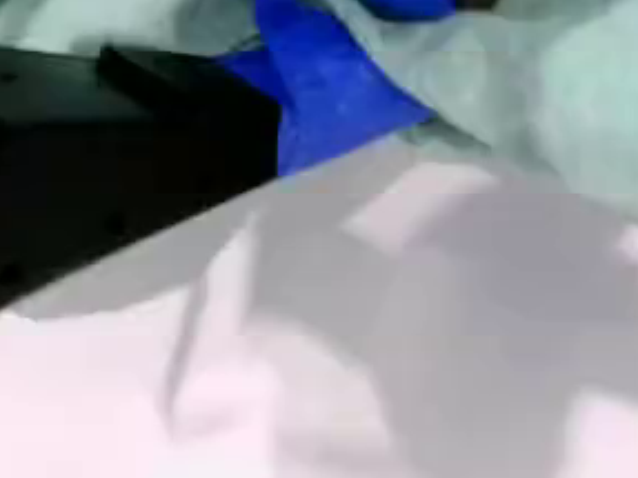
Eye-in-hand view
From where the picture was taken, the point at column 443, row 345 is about 11.5 cm away.
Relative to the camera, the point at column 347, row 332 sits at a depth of 13.0 cm.
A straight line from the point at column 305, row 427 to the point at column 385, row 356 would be 2.2 cm long.
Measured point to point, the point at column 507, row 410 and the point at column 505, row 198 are 2.6 cm apart.
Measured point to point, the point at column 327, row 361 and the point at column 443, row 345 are 2.3 cm apart.
